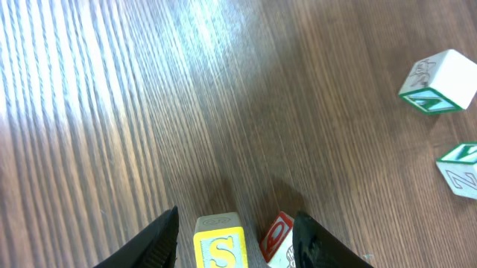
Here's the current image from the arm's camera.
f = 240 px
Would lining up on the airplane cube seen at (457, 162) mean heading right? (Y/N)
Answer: Y
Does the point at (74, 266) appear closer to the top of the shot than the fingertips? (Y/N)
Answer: N
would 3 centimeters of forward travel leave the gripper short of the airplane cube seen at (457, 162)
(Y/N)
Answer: Y
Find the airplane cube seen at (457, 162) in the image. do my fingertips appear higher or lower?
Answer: lower
